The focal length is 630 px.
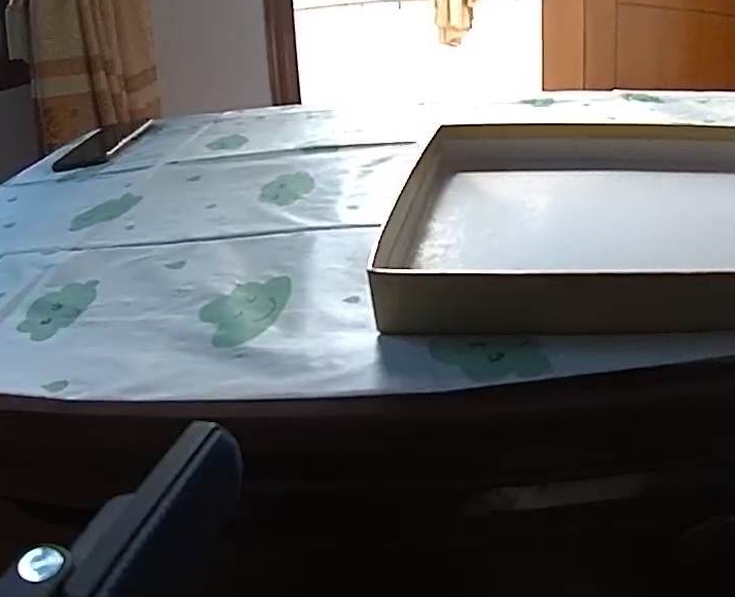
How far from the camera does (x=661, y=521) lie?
244 millimetres

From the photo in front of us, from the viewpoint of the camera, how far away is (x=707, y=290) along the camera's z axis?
22.8 centimetres

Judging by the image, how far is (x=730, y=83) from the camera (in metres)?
1.037

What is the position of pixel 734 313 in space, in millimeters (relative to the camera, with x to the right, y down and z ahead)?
(151, 9, 231)

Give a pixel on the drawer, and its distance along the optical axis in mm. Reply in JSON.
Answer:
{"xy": [598, 496], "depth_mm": 238}

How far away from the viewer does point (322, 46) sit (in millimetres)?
2716

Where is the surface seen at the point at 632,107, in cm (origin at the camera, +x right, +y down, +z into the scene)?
(28.4, -20.9, 62.0)

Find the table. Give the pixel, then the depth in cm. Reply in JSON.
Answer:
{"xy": [123, 266], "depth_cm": 36.7}

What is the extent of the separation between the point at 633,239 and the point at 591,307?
4.21 inches

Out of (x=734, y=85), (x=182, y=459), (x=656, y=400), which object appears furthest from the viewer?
(x=734, y=85)

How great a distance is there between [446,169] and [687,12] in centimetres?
98.4

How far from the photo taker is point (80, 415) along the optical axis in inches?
9.56

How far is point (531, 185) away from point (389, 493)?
0.838ft

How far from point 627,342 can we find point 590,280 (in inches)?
1.24

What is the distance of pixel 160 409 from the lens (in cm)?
24.0

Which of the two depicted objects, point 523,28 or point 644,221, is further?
point 523,28

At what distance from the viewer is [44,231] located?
438 mm

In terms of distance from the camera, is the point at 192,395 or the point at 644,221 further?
the point at 644,221

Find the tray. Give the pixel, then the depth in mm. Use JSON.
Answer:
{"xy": [668, 307], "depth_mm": 236}

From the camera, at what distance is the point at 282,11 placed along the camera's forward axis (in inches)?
46.53
